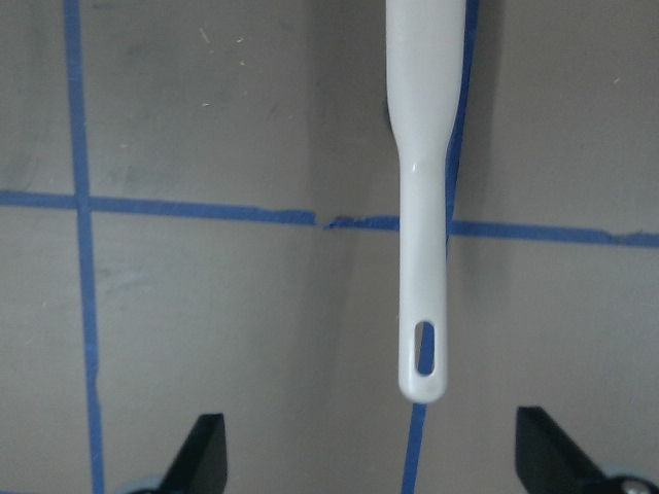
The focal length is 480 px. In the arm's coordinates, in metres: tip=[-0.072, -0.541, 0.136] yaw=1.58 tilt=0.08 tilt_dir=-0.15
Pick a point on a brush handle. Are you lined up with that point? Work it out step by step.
Brush handle: at (424, 28)
Where the gripper would land: (353, 290)
Gap right in the image ≈ 0.034 m
Gap up in the image ≈ 0.149 m
Image right, in the arm's axes = (cos(yaw), sin(yaw)) = (cos(1.58), sin(1.58)) = (-0.009, 1.000)
Image up, in the arm's axes = (-sin(yaw), cos(yaw)) = (-1.000, -0.009)
Move = gap right × image right + gap up × image up = 0.034 × (-0.009, 1.000) + 0.149 × (-1.000, -0.009) = (-0.149, 0.033) m
Goal = tip + move = (-0.072, -0.541) + (-0.149, 0.033) = (-0.221, -0.508) m
Length of the move = √((-0.149)² + 0.033²) = 0.153 m
Lined up (within 0.02 m)? 0.153 ≥ 0.02, so no
